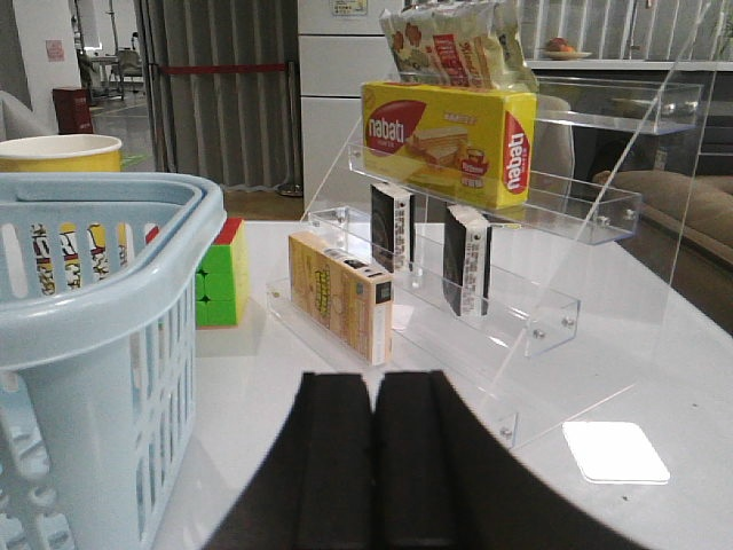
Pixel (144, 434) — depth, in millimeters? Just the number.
281

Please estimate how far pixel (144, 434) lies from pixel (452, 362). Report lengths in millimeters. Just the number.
303

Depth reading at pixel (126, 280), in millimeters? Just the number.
221

